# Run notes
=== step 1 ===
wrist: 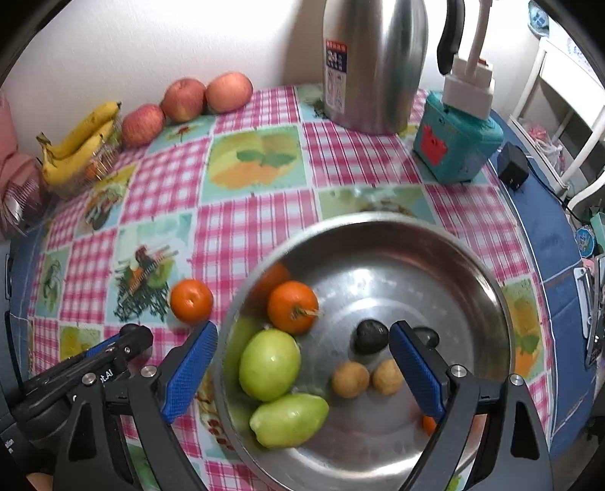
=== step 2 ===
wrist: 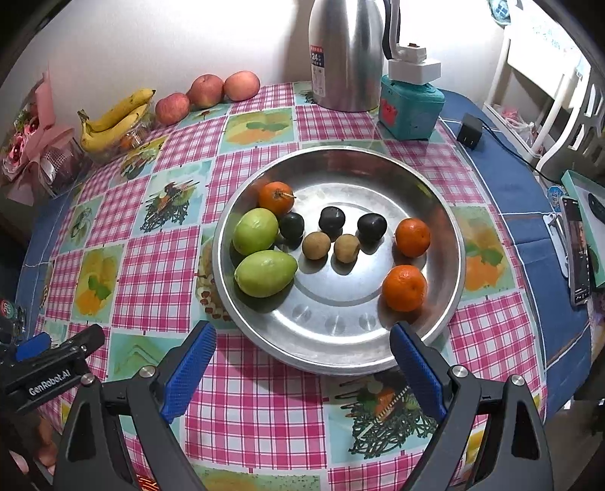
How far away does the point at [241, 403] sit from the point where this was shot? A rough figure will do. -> 16 centimeters
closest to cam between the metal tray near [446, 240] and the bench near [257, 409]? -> The bench
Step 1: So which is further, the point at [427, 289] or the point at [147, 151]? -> The point at [147, 151]
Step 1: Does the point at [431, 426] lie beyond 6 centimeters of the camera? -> Yep
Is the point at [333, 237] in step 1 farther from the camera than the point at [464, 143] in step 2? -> Nope
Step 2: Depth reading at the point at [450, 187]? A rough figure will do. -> 26 centimeters
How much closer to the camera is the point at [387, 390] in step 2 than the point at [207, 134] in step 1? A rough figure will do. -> 13 centimeters
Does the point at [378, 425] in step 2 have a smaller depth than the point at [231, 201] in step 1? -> Yep
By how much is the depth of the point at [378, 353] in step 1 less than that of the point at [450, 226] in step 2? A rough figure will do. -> 4 centimeters
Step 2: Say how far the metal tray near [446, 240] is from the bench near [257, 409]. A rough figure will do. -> 23 centimeters
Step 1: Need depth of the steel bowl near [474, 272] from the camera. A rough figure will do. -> 15 centimeters
